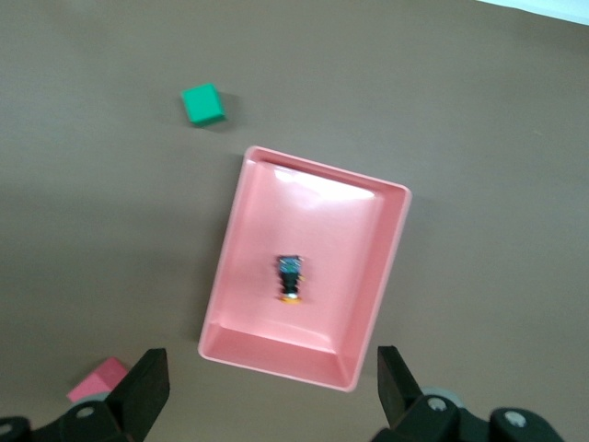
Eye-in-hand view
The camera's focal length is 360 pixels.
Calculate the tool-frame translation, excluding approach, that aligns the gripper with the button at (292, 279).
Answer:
right 8 millimetres and down 82 millimetres
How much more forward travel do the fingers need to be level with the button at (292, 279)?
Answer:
414 millimetres
